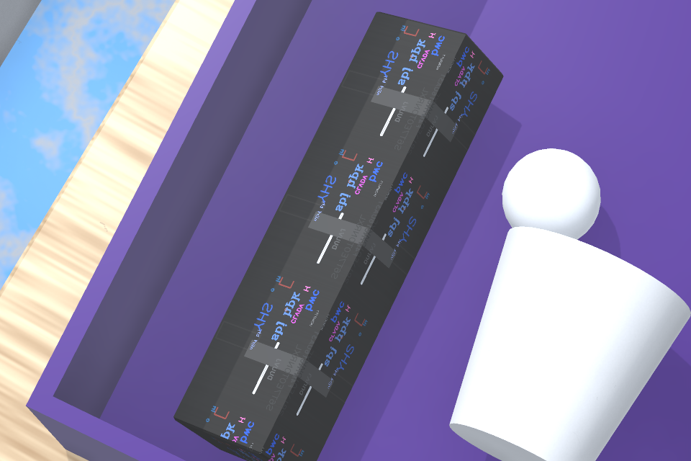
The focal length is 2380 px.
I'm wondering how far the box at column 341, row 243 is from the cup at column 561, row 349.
9.8 cm
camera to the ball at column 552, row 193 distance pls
94.5 cm
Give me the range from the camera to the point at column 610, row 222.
98.3 cm
